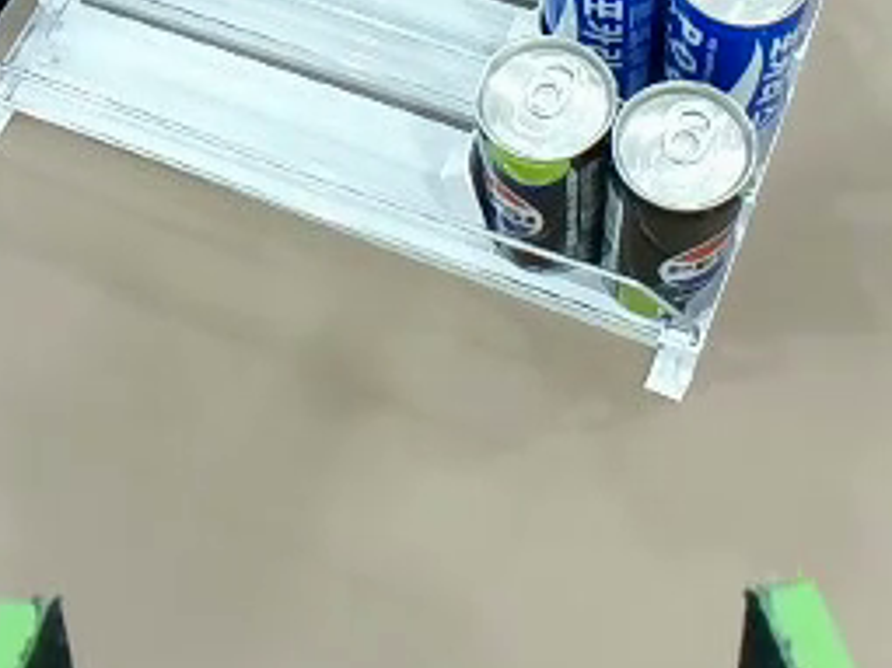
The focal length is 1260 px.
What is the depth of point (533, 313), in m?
0.547
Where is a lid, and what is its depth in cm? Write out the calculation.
Pixel: (680, 134)
Endpoints: (613, 146), (753, 146)
Apparent size = 753 − 613 = 140 px
Physical size ≈ 5.0 cm
Depth = focal length × physical size ÷ apparent size = 1260 × 5.0 ÷ 140 = 45.0 cm
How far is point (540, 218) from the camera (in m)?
0.483
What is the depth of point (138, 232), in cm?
58.5
